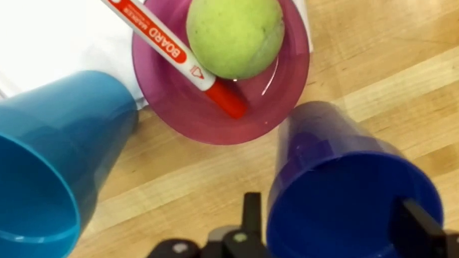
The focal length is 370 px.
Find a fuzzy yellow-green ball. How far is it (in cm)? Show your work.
Location: (235, 36)
Edges: (188, 38), (282, 38)
Size in the image = 282 - 188 = 94 px
Real size ≈ 6.0 cm
Distance = focal length · real size / size in the image = 370 · 6.0 / 94 = 23.6 cm
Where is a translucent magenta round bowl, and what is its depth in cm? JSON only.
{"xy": [193, 119], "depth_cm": 27.9}
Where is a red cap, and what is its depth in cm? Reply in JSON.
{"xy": [228, 99], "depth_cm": 27.6}
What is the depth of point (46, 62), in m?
0.291
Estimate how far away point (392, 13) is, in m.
0.277
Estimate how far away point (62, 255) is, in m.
0.193
